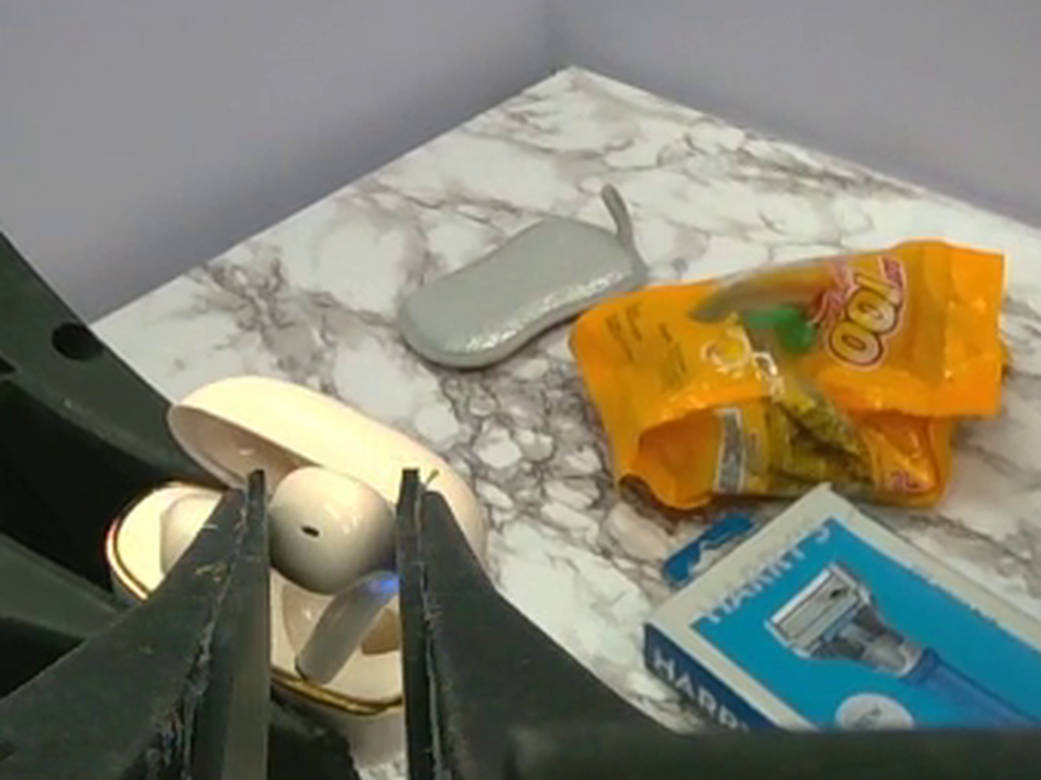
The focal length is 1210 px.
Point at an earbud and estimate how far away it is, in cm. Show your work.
Location: (330, 520)
Edge pixels: (330, 471), (330, 594)
Size in the image = 594 - 471 = 123 px
Actual size ~ 1.5 cm
Depth = focal length * actual size / size in the image = 1210 * 1.5 / 123 = 14.8 cm
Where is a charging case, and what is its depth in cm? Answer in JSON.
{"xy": [247, 422], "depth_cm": 17.4}
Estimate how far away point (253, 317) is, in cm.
77.8
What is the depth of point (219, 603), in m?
0.118
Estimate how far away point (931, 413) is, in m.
0.556
